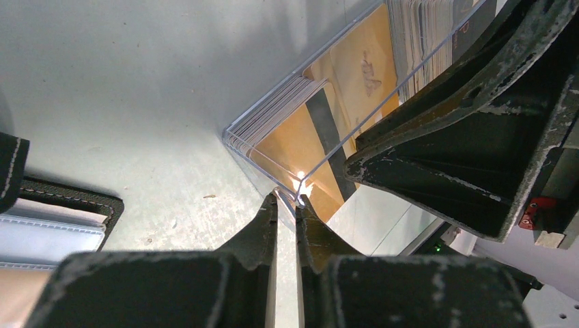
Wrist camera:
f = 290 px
[request] How much more distant from the viewpoint is pixel (212, 154) than pixel (544, 225)? In m, please.
[reply] 0.039 meters
[request] Checking: how far is pixel (530, 20) from my camera right now? In m, please.
[reply] 0.088 meters
[request] Estimate the camera's range to pixel (373, 294). In m, please.
[reply] 0.031 meters
